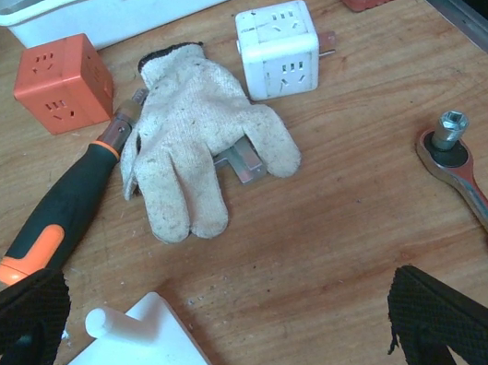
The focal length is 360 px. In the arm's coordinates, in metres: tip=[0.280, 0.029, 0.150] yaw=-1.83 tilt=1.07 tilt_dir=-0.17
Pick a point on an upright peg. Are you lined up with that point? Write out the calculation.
Upright peg: pixel (103, 322)
Spot straight below the gripper: (272, 348)
Error right in the picture ≈ -0.069 m
Error up in the picture ≈ 0.003 m
Picture right, in the arm's axes = (cos(yaw), sin(yaw)) = (cos(-1.83), sin(-1.83)) = (-0.256, -0.967)
Picture up, in the arm's axes = (-sin(yaw), cos(yaw)) = (0.967, -0.256)
Move = error right * picture right + error up * picture up = -0.069 * (-0.256, -0.967) + 0.003 * (0.967, -0.256) = (0.021, 0.066) m
New position = tip + move = (0.280, 0.029) + (0.021, 0.066) = (0.301, 0.095) m
Length of the move = sqrt(0.021^2 + 0.066^2) = 0.069 m
Lined up (within 0.02 m)? 0.069 >= 0.02, so no
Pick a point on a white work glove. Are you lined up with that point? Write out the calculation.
White work glove: pixel (191, 135)
Spot straight below the gripper: (272, 348)
Error right in the picture ≈ -0.044 m
Error up in the picture ≈ 0.129 m
Picture right, in the arm's axes = (cos(yaw), sin(yaw)) = (cos(-1.83), sin(-1.83)) = (-0.256, -0.967)
Picture up, in the arm's axes = (-sin(yaw), cos(yaw)) = (0.967, -0.256)
Move = error right * picture right + error up * picture up = -0.044 * (-0.256, -0.967) + 0.129 * (0.967, -0.256) = (0.136, 0.010) m
New position = tip + move = (0.280, 0.029) + (0.136, 0.010) = (0.416, 0.039) m
Length of the move = sqrt(0.136^2 + 0.010^2) = 0.136 m
Lined up (within 0.02 m)? 0.136 >= 0.02, so no
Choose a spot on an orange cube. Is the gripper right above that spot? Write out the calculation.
Orange cube: pixel (62, 80)
Spot straight below the gripper: (272, 348)
Error right in the picture ≈ -0.149 m
Error up in the picture ≈ 0.186 m
Picture right, in the arm's axes = (cos(yaw), sin(yaw)) = (cos(-1.83), sin(-1.83)) = (-0.256, -0.967)
Picture up, in the arm's axes = (-sin(yaw), cos(yaw)) = (0.967, -0.256)
Move = error right * picture right + error up * picture up = -0.149 * (-0.256, -0.967) + 0.186 * (0.967, -0.256) = (0.218, 0.096) m
New position = tip + move = (0.280, 0.029) + (0.218, 0.096) = (0.498, 0.125) m
Length of the move = sqrt(0.218^2 + 0.096^2) = 0.238 m
Lined up (within 0.02 m)? 0.238 >= 0.02, so no
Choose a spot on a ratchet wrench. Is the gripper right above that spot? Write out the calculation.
Ratchet wrench: pixel (463, 168)
Spot straight below the gripper: (272, 348)
Error right in the picture ≈ 0.132 m
Error up in the picture ≈ 0.100 m
Picture right, in the arm's axes = (cos(yaw), sin(yaw)) = (cos(-1.83), sin(-1.83)) = (-0.256, -0.967)
Picture up, in the arm's axes = (-sin(yaw), cos(yaw)) = (0.967, -0.256)
Move = error right * picture right + error up * picture up = 0.132 * (-0.256, -0.967) + 0.100 * (0.967, -0.256) = (0.063, -0.153) m
New position = tip + move = (0.280, 0.029) + (0.063, -0.153) = (0.343, -0.124) m
Length of the move = sqrt(0.063^2 + (-0.153)^2) = 0.165 m
Lined up (within 0.02 m)? 0.165 >= 0.02, so no
